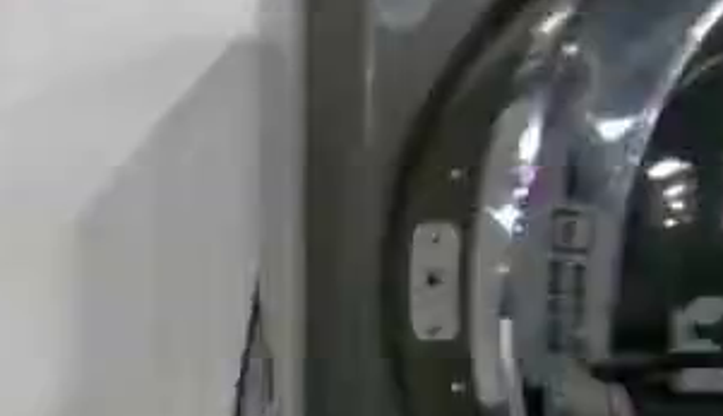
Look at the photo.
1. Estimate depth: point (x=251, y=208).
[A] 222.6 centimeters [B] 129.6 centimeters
B
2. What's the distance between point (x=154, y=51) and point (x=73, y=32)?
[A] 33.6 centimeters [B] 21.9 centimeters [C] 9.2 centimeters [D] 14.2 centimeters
D
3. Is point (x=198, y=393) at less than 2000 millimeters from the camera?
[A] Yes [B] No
A
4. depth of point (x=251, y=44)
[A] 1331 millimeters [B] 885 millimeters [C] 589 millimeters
A
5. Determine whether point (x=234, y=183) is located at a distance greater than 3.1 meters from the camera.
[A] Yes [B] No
B
